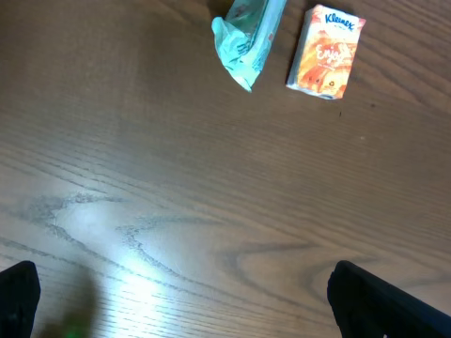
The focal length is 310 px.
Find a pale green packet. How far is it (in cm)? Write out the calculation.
Position in the image: (246, 31)
Endpoints: (211, 26), (271, 47)
Apparent span = sqrt((271 - 211)^2 + (47 - 26)^2) = 64 px
Physical span ≈ 5.7 cm
Distance from the camera = focal length * physical span / apparent span = 310 * 5.7 / 64 = 27.6 cm
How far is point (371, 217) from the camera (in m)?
0.349
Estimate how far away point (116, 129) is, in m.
0.296
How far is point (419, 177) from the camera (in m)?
0.347
